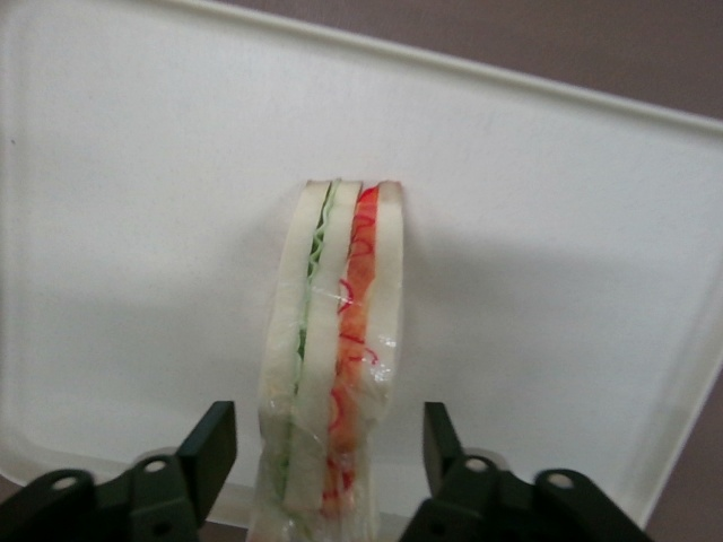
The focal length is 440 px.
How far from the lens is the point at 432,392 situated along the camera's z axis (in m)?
0.243

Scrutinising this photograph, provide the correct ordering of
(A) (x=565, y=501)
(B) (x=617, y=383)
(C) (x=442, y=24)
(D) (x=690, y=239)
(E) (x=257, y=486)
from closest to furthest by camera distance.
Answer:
(A) (x=565, y=501), (E) (x=257, y=486), (C) (x=442, y=24), (D) (x=690, y=239), (B) (x=617, y=383)

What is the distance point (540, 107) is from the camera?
204 mm

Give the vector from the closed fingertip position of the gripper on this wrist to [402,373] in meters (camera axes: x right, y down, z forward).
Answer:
(0.033, 0.000, 0.076)

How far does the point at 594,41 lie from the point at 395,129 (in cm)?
9.7

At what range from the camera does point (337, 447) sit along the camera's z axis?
0.484 ft

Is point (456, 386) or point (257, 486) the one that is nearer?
point (257, 486)

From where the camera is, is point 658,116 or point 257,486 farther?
point 658,116

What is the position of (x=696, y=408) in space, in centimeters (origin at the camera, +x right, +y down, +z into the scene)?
(18.6, 7.4, 24.4)

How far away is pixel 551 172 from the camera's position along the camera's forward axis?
0.211m

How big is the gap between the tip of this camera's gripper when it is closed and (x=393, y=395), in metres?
0.086

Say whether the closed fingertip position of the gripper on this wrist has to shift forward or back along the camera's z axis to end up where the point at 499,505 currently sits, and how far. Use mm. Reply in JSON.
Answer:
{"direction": "back", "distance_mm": 62}

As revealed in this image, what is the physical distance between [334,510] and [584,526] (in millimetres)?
87

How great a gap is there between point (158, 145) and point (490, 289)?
0.589 feet

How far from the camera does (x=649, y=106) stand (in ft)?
0.666

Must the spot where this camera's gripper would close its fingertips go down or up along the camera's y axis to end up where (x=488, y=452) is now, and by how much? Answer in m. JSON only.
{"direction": "down", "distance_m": 0.049}

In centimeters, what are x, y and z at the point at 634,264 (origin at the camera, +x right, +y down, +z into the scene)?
(13.8, -0.6, 22.3)

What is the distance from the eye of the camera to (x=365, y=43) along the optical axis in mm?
197

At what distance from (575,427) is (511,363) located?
0.057 m

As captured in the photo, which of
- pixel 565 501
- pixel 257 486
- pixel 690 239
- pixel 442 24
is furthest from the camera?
pixel 690 239

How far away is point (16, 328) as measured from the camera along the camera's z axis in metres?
0.235

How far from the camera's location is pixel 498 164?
0.211 metres

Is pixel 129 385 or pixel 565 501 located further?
pixel 129 385

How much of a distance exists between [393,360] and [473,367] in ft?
0.329

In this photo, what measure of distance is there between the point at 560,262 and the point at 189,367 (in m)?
0.206

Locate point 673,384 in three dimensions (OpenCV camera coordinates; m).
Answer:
(0.171, 0.059, 0.240)

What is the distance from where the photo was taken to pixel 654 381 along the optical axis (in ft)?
0.787
